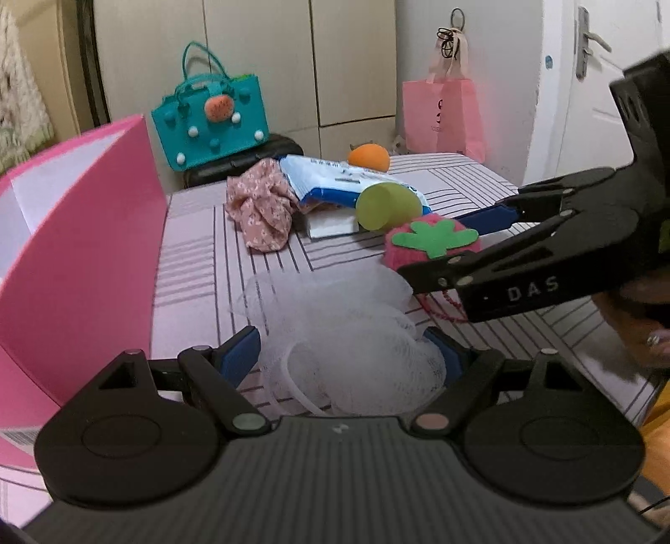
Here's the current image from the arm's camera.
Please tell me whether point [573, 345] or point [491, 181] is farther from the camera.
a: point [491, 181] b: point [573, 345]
a
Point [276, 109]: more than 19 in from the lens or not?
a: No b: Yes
b
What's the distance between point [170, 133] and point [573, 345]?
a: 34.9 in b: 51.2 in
a
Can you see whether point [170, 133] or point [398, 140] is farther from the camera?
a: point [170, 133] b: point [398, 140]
b
